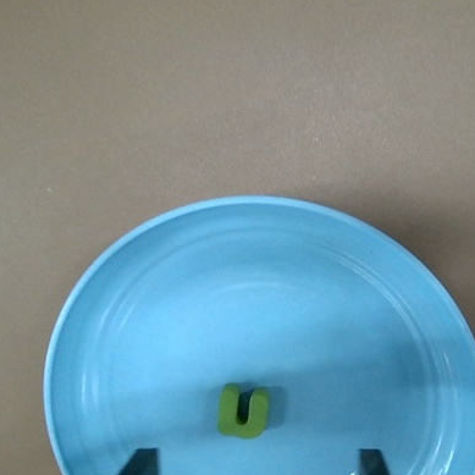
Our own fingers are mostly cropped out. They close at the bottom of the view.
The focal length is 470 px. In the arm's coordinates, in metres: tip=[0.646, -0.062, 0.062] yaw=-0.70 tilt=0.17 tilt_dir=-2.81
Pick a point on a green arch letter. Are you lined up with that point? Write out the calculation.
Green arch letter: pixel (244, 412)
Where the gripper would land: (277, 391)
Error right in the image ≈ -0.016 m
Error up in the image ≈ -0.011 m
Image right, in the arm's axes = (cos(yaw), sin(yaw)) = (cos(-0.70), sin(-0.70)) = (0.765, -0.644)
Image up, in the arm's axes = (-sin(yaw), cos(yaw)) = (0.644, 0.765)
Move = error right × image right + error up × image up = -0.016 × (0.765, -0.644) + (-0.011) × (0.644, 0.765) = (-0.019, 0.002) m
Goal = tip + move = (0.646, -0.062) + (-0.019, 0.002) = (0.627, -0.060) m
Length of the move = √((-0.019)² + 0.002²) = 0.019 m
Lined up (within 0.02 m)? 0.019 < 0.02, so yes
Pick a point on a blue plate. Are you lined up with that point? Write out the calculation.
Blue plate: pixel (138, 309)
Where the gripper would land: (277, 391)
Error right in the image ≈ -0.063 m
Error up in the image ≈ 0.041 m
Image right, in the arm's axes = (cos(yaw), sin(yaw)) = (cos(-0.70), sin(-0.70)) = (0.765, -0.644)
Image up, in the arm's axes = (-sin(yaw), cos(yaw)) = (0.644, 0.765)
Move = error right × image right + error up × image up = -0.063 × (0.765, -0.644) + 0.041 × (0.644, 0.765) = (-0.022, 0.072) m
Goal = tip + move = (0.646, -0.062) + (-0.022, 0.072) = (0.624, 0.010) m
Length of the move = √((-0.022)² + 0.072²) = 0.075 m
Lined up (within 0.02 m)? 0.075 ≥ 0.02, so no
